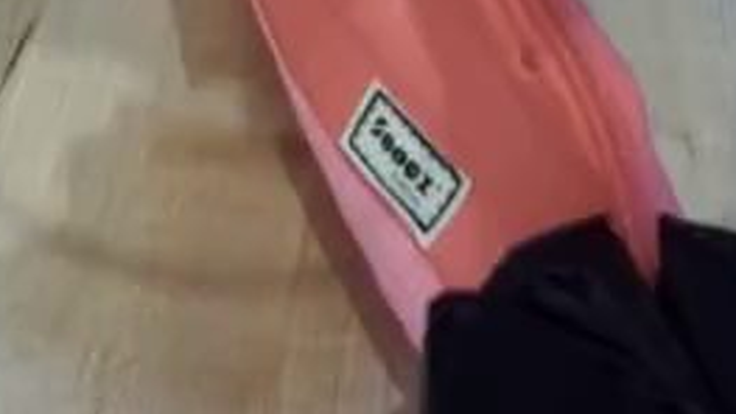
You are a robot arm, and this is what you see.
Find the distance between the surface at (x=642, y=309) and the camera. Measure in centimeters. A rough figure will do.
Depth: 17 cm.
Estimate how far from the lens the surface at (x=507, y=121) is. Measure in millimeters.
About 199 mm.
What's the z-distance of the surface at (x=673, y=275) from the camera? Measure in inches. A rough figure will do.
Maybe 7 in.
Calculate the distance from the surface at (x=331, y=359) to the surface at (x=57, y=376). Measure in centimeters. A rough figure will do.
Somewhere around 7 cm.
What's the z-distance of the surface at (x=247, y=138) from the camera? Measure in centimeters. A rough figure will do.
Roughly 30 cm.
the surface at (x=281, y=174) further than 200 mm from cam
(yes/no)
Yes.
